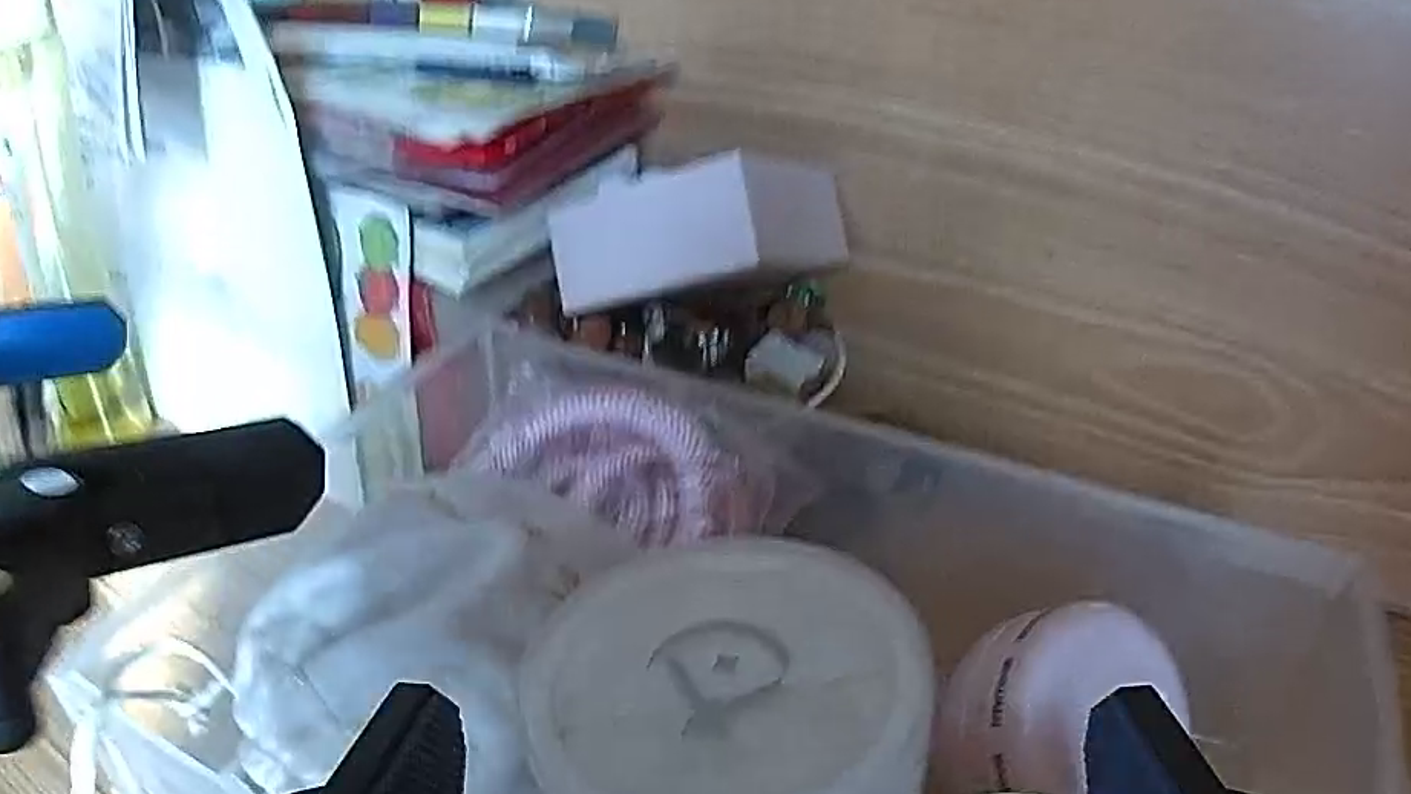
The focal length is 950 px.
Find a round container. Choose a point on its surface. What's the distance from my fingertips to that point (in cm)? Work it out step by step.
Where the fingertips would meet: pixel (779, 722), depth ≈ 12.9 cm
Round container: pixel (720, 708), depth ≈ 13.7 cm
Ahead = object depth - fingertip depth = 13.7 - 12.9 = 0.8 cm
Right of the fingertips ≈ -0.9 cm
Down from the fingertips ≈ 0.0 cm
Total distance = √(ahead² + right² + down²) = √(0.8² + (-0.9)² + 0.0²) = 1.2 cm
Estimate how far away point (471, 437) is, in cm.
24.7
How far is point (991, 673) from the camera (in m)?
0.200
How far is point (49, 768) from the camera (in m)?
0.205
